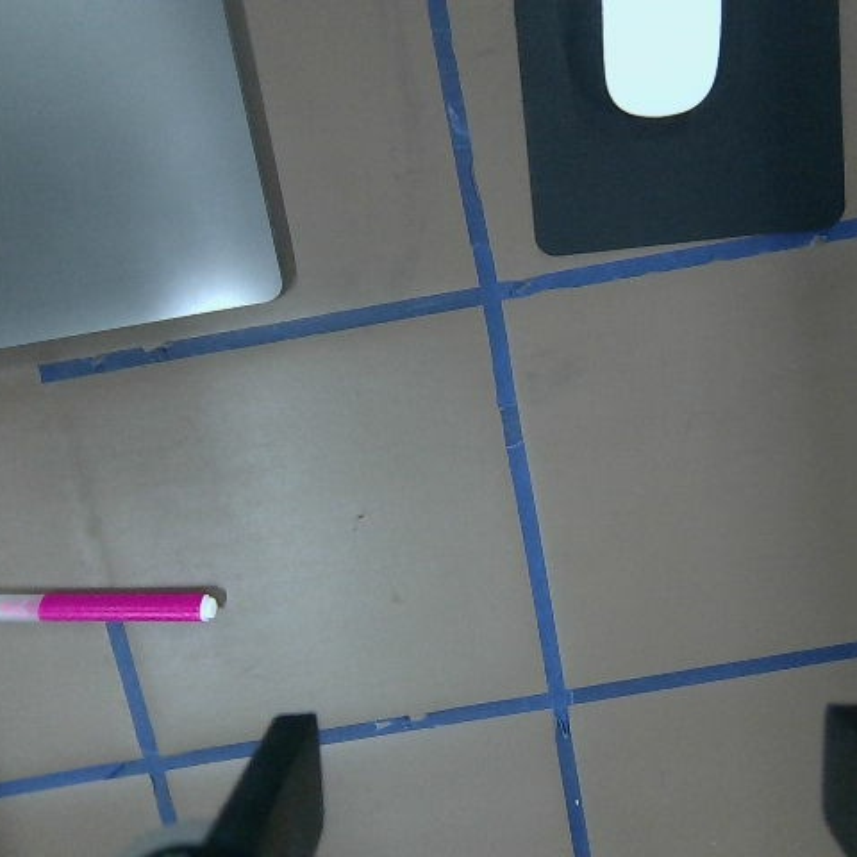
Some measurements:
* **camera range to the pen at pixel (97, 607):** 46.7 centimeters.
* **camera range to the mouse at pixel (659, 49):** 41.2 centimeters.
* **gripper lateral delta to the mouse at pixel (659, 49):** Right 6.4 centimeters.
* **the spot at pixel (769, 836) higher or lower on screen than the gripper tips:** Lower.
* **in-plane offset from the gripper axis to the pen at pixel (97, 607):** Left 24.3 centimeters, down 7.7 centimeters.
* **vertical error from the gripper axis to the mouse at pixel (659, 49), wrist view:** Up 21.7 centimeters.
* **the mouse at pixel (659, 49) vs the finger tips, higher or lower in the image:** Higher.
